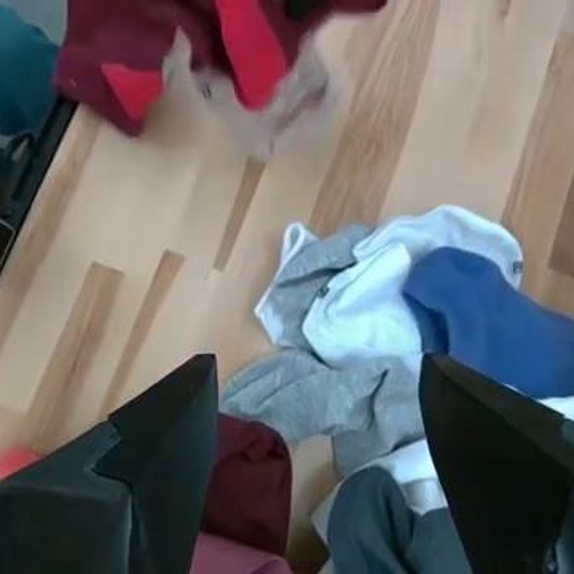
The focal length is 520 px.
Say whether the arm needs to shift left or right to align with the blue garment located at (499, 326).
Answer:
I'd say right.
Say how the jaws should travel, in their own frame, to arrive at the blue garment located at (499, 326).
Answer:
Go 13.6 cm to the right, 8.1 cm down and 20.2 cm forward.
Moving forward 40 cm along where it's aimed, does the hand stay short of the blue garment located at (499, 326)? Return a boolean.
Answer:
false
